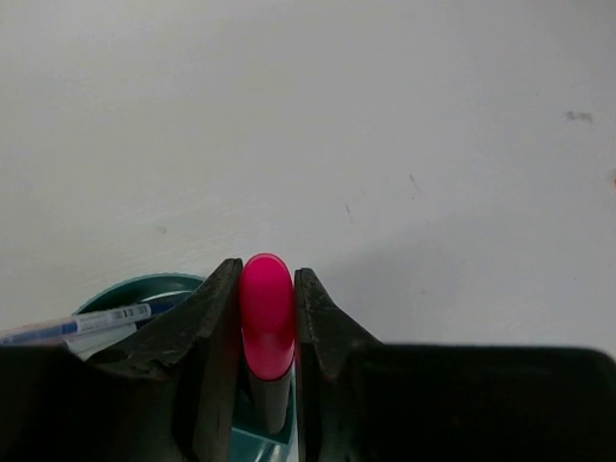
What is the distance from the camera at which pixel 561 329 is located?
387 millimetres

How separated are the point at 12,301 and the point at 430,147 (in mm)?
365

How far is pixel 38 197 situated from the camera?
1.196 feet

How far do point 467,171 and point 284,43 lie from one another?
0.660 feet

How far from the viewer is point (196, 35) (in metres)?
0.41

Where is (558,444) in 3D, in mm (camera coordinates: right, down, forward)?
(17, 14, 32)

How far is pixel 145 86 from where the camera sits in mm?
396

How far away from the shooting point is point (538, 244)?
1.319 ft

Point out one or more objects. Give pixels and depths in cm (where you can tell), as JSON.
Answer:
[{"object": "blue pen", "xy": [73, 325], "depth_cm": 24.2}, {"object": "pink marker", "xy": [267, 325]}]

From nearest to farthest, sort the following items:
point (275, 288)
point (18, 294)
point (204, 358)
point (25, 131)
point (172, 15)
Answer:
point (204, 358) → point (275, 288) → point (18, 294) → point (25, 131) → point (172, 15)

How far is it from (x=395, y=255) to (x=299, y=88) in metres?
0.17

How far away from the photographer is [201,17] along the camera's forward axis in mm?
418

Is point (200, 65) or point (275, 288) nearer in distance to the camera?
point (275, 288)

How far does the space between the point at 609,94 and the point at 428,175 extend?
20.2 centimetres

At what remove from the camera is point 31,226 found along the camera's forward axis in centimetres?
35.8

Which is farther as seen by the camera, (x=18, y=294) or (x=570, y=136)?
(x=570, y=136)

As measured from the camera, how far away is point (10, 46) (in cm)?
39.2

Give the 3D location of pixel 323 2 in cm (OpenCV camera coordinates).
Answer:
(1.5, -21.6, 43.5)
